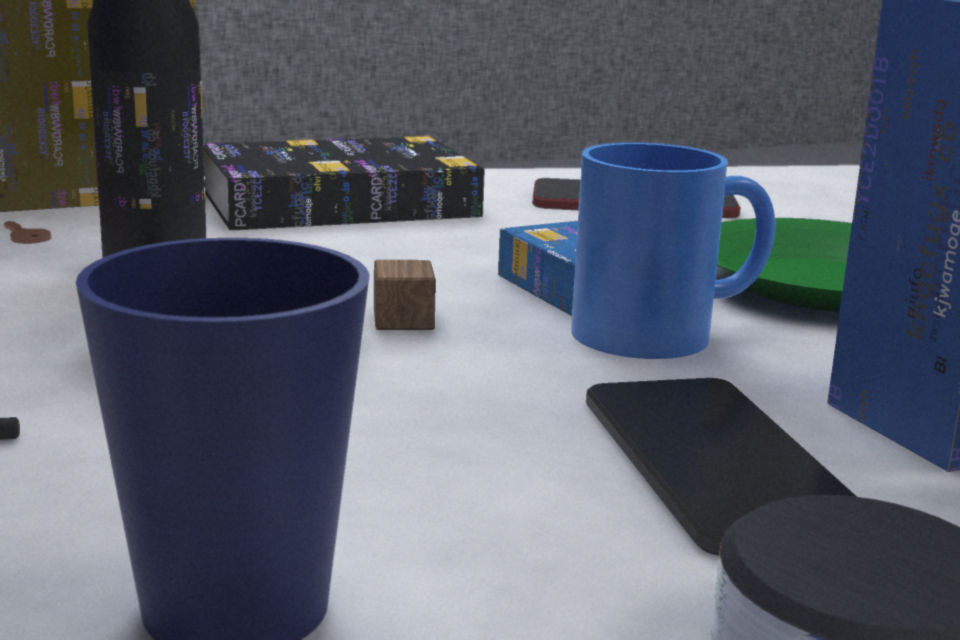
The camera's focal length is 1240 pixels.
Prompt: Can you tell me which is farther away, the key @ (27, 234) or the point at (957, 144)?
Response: The key @ (27, 234).

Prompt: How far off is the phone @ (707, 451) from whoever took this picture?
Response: 487 mm.

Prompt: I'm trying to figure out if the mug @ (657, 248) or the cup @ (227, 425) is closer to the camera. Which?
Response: The cup.

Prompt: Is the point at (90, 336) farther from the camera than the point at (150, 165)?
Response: No.

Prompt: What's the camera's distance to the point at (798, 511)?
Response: 383 mm.

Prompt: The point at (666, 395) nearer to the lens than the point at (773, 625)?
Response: No.

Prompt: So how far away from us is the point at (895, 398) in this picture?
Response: 519 mm.

